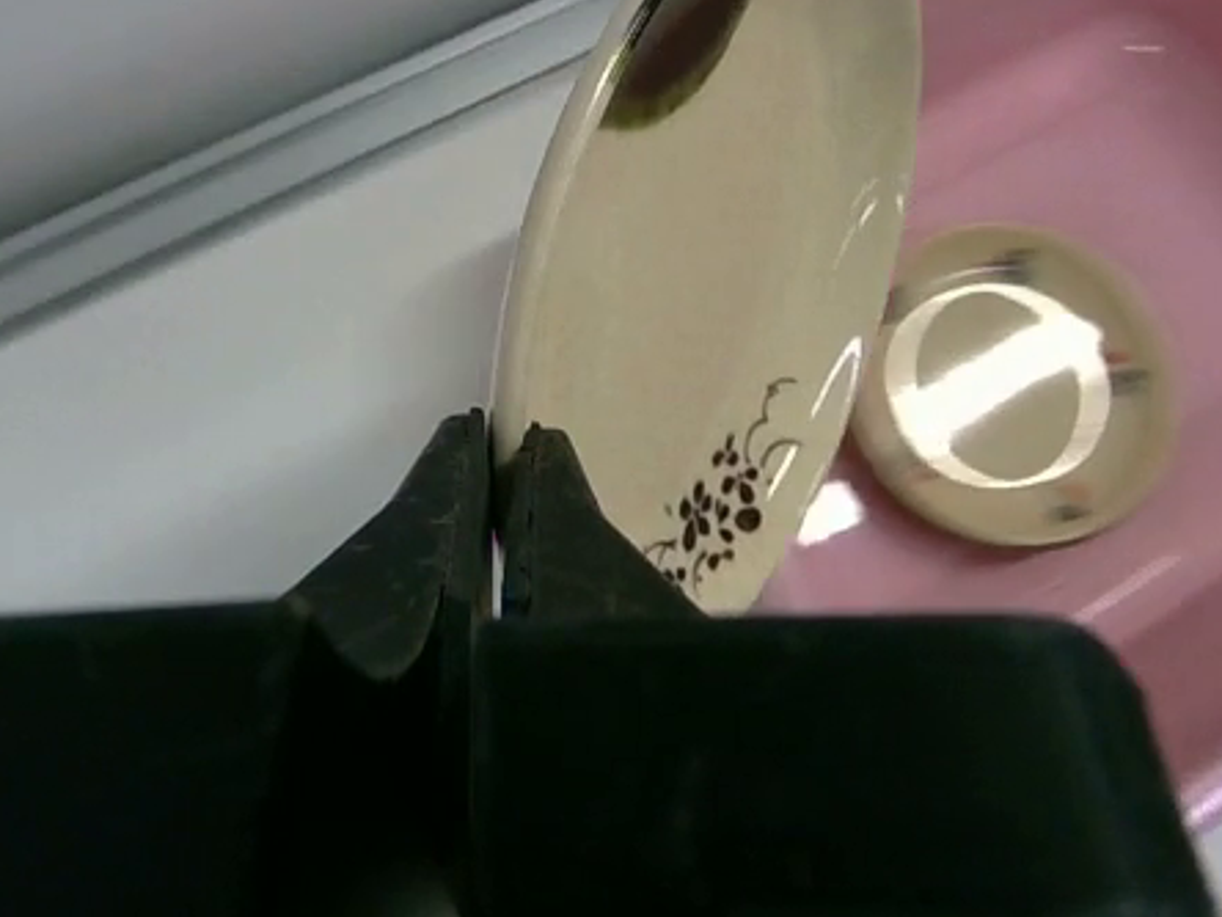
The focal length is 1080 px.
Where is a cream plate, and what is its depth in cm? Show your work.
Pixel: (1014, 417)
Opposite edges: (977, 539), (1070, 244)
Size in pixels = sqrt((1070 - 977)^2 + (539 - 244)^2) = 309 px
Real size ≈ 15.0 cm
Depth = focal length * real size / size in pixels = 1080 * 15.0 / 309 = 52.4 cm
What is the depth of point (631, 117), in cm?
16.9
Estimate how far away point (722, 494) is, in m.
0.22
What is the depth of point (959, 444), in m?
0.49
